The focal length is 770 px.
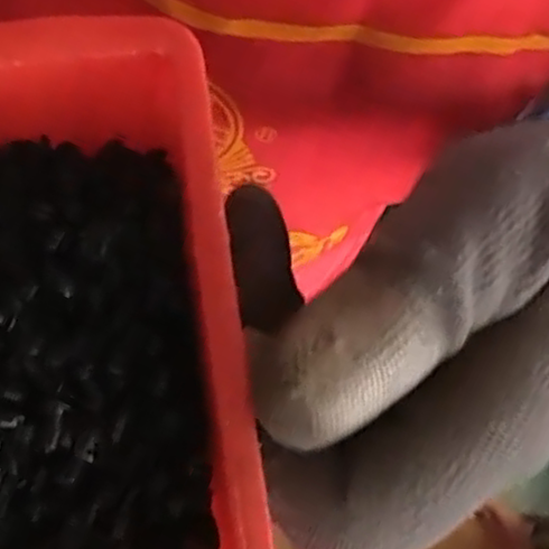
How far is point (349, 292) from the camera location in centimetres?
14.4

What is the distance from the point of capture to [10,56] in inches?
6.02

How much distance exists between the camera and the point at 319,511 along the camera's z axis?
139 mm

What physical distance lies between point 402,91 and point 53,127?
119 mm

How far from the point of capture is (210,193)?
0.152 m

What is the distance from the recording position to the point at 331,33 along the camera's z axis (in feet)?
0.747

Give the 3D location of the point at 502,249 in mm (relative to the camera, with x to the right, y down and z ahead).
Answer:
(40, -4, 152)

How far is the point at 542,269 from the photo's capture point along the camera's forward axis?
15.4cm

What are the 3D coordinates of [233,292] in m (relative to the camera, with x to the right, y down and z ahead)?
(-0.008, 0.004, 0.147)

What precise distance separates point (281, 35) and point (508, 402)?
125mm

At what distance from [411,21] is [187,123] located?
0.329 ft

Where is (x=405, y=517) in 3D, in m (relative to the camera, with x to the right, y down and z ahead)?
(0.021, 0.042, 0.139)

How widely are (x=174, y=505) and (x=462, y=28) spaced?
0.522 feet

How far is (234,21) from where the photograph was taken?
0.711ft

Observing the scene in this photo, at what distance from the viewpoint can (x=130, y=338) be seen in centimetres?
15.4

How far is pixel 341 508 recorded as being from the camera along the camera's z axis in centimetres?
13.8

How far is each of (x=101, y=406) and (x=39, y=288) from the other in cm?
2.7
